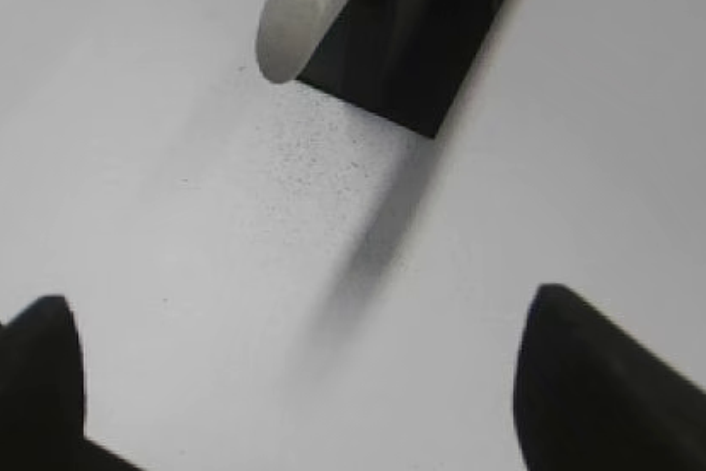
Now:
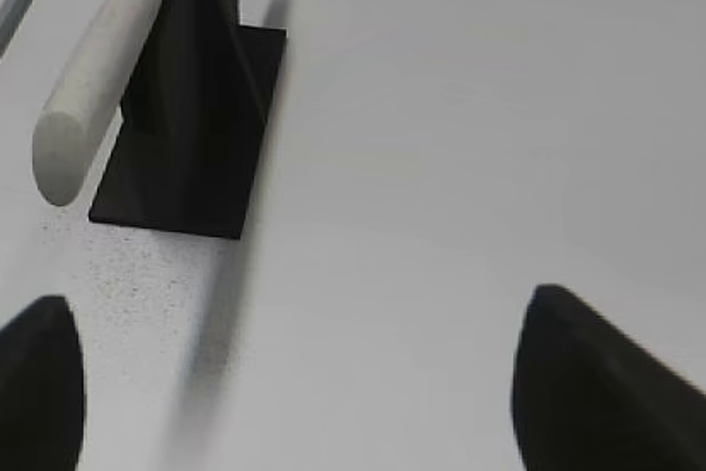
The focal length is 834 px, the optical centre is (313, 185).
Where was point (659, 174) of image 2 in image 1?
out of view
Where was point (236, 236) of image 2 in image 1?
[430, 134]
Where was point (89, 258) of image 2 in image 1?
[276, 114]
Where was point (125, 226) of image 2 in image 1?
[320, 90]
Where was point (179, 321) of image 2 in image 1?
[350, 208]
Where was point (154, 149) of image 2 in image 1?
[375, 25]
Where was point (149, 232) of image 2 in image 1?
[342, 104]
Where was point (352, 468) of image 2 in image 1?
[487, 415]
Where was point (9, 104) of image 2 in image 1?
out of view
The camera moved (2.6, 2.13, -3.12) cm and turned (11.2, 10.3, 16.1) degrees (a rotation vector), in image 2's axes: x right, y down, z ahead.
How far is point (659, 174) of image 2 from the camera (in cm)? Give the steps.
Same point in image 1: out of view, so can't triangulate
Estimated depth ≈ 44.8 cm
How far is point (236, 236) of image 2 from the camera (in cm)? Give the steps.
Same point in image 1: (430, 134)
Lens distortion: small
With the camera's turn undone = (430, 134) rotated by (-11.2, -10.3, -16.1) degrees = (285, 286)
Shift in y = 286 - 236 = 50 px
Pixels from centre = 286 - 185 = 101 px
Depth = (focal length * move down - pixels from centre * move ahead) / shift = (834 * 2.13 - 101 * (-3.12)) / 50 = (1776.42 - (-315.12)) / 50 = 2091.54 / 50 = 41.8 cm
